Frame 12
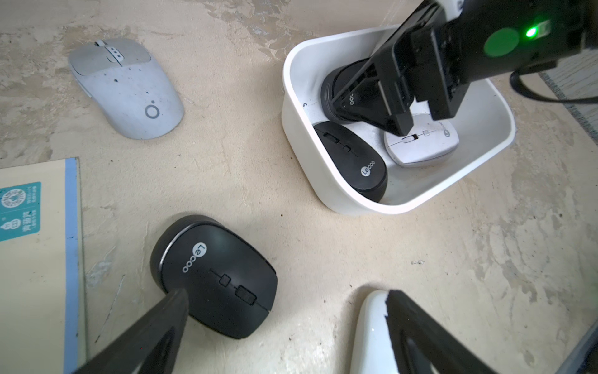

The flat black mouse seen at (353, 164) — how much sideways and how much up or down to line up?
5.9 centimetres right / 1.3 centimetres up
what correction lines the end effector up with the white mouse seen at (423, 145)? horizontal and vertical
14.9 centimetres right / 1.7 centimetres up
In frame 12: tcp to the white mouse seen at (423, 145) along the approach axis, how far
16.2 centimetres
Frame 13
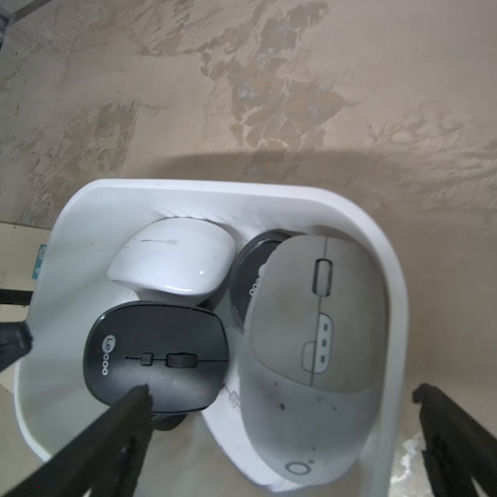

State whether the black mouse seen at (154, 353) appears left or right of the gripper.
left
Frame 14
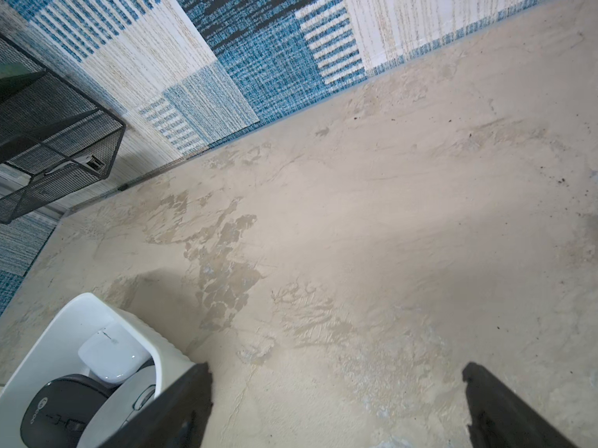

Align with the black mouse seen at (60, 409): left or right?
left
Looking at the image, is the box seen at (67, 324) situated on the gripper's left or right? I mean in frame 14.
left
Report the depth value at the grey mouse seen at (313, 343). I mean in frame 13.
11.6 centimetres
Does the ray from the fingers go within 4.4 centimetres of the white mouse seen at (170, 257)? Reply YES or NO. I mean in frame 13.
NO
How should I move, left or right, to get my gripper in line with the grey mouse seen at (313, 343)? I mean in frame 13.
right
